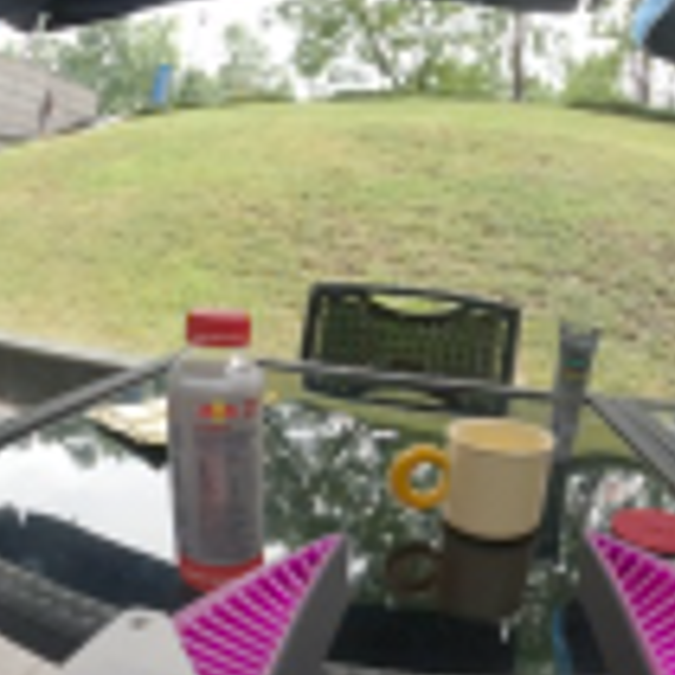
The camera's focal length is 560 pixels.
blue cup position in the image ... Not in this picture.
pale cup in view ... Yes.
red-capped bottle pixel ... (221, 453)
